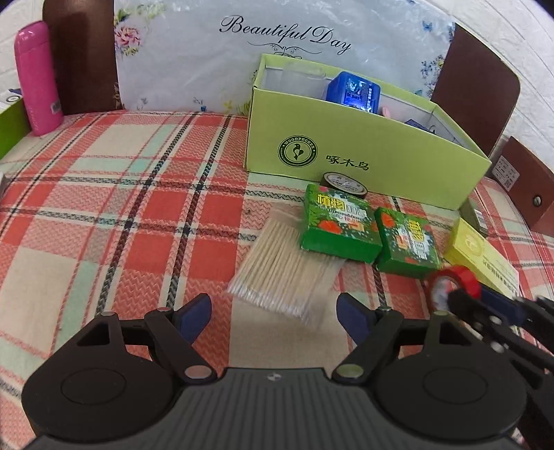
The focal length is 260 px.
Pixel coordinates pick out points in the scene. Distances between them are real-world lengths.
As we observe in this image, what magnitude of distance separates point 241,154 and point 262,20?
0.611 feet

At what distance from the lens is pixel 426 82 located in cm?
29.1

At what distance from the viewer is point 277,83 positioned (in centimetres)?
30.6

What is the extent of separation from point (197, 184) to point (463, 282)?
0.23 meters

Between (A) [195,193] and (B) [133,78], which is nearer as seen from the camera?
(A) [195,193]

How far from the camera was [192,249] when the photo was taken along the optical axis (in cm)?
18.3

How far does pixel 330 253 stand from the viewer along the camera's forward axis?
19.9 cm

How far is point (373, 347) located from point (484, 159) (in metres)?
0.28

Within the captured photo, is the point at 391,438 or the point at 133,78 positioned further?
the point at 133,78

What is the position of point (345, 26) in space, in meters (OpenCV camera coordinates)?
(0.094, -0.270, 0.244)

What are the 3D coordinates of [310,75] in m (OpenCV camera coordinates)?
(0.049, -0.214, 0.297)

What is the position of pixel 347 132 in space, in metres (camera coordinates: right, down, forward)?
(0.064, -0.089, 0.207)

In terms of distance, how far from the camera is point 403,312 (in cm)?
17.6

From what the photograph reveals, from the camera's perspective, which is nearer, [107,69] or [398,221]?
[398,221]

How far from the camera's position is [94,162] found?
225 mm

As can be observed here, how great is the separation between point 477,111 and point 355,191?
1.153ft

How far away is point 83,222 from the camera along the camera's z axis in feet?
0.58

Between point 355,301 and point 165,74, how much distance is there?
365 mm

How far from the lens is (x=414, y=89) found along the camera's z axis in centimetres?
30.2

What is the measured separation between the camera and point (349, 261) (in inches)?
7.86

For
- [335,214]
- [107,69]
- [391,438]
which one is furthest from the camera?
[107,69]

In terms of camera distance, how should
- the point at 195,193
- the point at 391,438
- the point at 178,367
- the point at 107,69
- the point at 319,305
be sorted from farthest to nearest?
the point at 107,69 > the point at 195,193 > the point at 319,305 > the point at 178,367 > the point at 391,438

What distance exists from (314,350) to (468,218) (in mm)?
272
